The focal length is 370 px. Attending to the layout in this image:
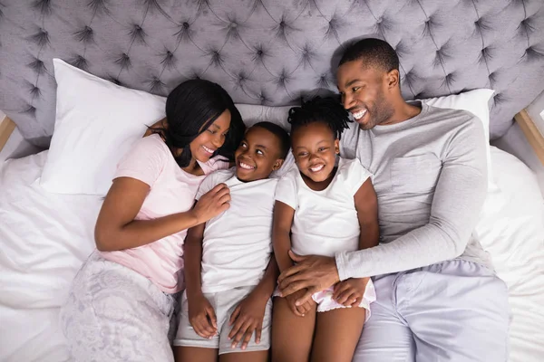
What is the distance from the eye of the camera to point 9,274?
1250 millimetres

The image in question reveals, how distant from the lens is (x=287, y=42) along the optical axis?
4.78 ft

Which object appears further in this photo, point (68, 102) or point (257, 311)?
point (68, 102)

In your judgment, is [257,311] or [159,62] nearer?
[257,311]

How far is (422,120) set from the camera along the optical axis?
4.58 ft

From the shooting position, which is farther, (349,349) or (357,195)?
(357,195)

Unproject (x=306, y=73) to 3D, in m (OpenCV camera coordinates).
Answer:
(0.15, -0.45, 1.53)

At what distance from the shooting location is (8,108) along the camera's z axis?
1.63 m

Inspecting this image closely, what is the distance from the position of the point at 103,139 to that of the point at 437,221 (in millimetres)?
1270

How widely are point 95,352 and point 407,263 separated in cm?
95

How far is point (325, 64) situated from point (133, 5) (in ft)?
2.55

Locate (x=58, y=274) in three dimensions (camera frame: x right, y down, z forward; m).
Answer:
(-0.75, 0.33, 1.29)

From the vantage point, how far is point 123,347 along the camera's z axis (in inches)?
39.7

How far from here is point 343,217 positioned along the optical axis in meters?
1.28

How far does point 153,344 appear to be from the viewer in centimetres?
104

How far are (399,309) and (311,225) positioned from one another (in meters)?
0.39

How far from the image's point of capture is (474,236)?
1.37 m

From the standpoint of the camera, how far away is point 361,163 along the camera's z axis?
1434 mm

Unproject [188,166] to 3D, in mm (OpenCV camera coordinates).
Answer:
(-317, -53, 1383)

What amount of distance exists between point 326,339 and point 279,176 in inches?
23.9

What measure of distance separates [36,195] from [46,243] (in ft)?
0.82
